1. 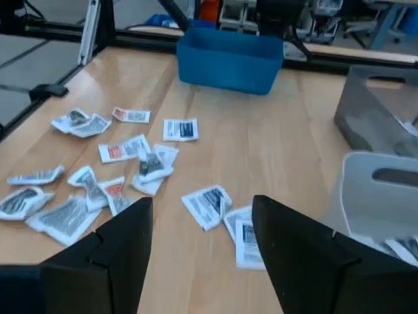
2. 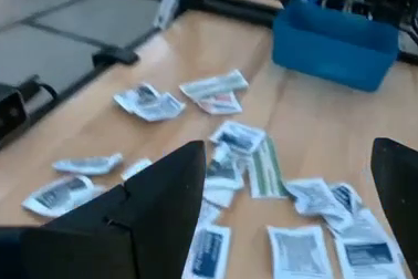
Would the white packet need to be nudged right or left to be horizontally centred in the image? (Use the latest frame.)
left
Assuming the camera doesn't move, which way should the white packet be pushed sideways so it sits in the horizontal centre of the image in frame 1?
right
